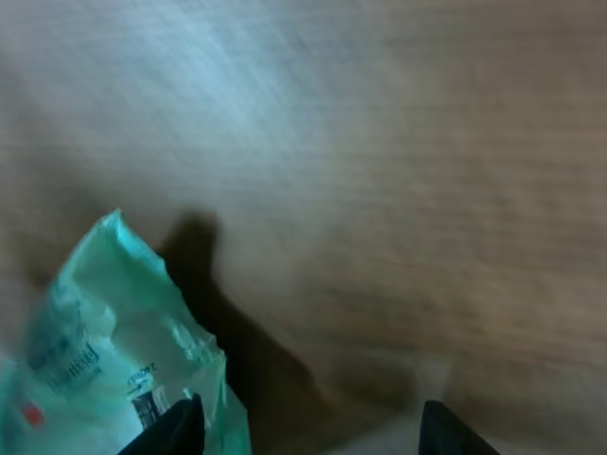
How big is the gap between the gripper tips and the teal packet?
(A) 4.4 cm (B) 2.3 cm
(A)
